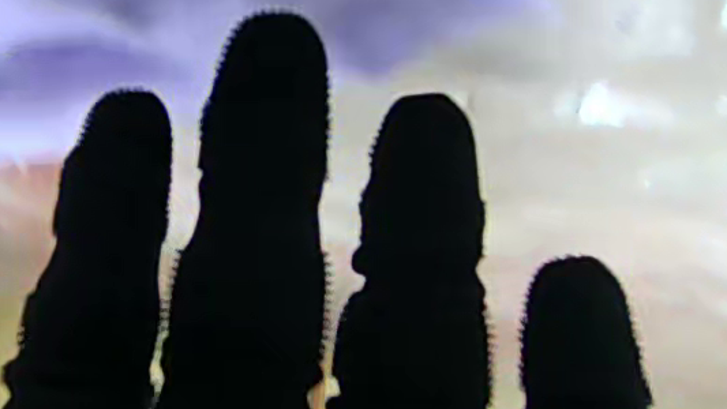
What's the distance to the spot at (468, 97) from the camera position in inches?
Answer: 6.8
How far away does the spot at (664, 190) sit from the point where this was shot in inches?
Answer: 7.9
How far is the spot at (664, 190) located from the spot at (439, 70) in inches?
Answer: 2.7
